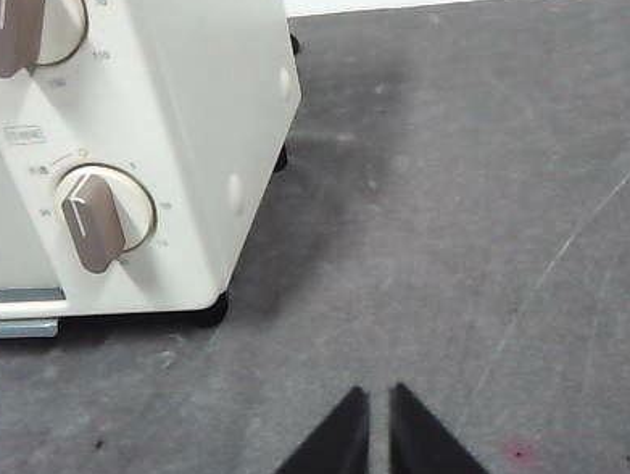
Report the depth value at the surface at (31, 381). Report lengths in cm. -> I'd estimate 32.5 cm.
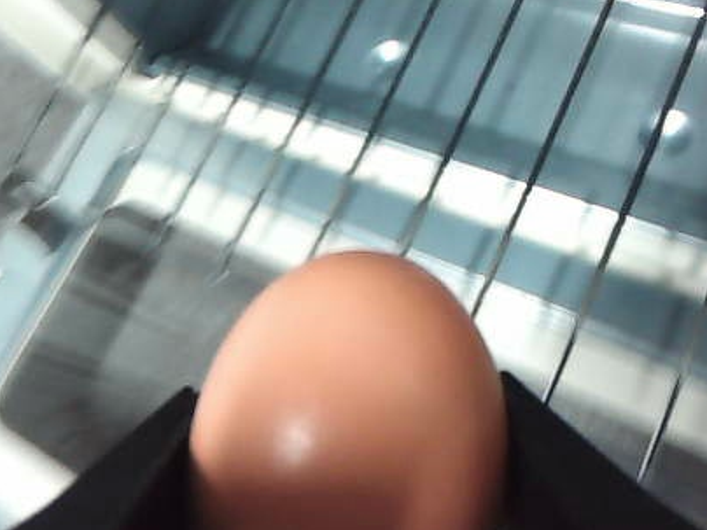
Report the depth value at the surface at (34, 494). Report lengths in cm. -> I'd estimate 30.3 cm.
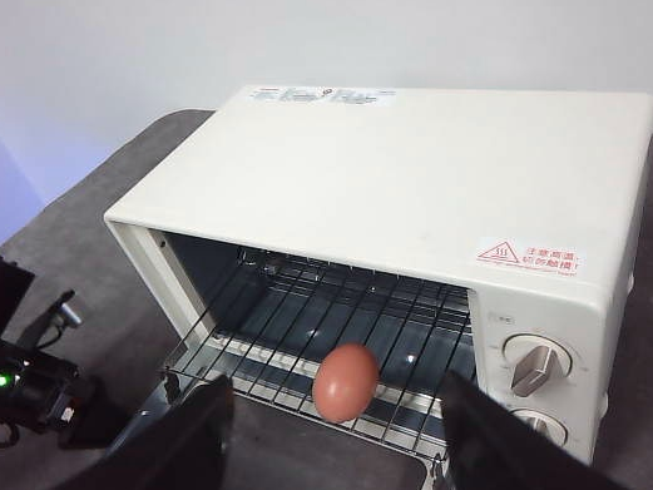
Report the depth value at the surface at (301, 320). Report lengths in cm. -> I'd estimate 55.3 cm.
